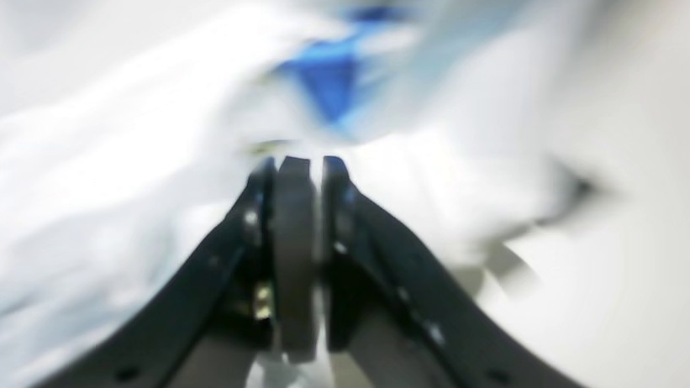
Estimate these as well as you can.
Does point [639, 55] appear deeper in the image than point [686, 290]? Format: JSON
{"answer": true}
i need the depth for point [563, 60]
I need it in cm. Format: JSON
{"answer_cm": 23.0}
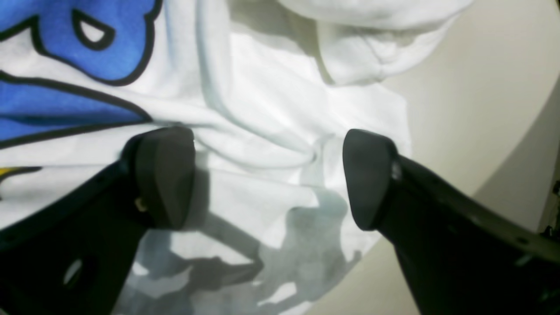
i need the depth for point [147, 194]
I need it in cm. Format: JSON
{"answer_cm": 7.1}
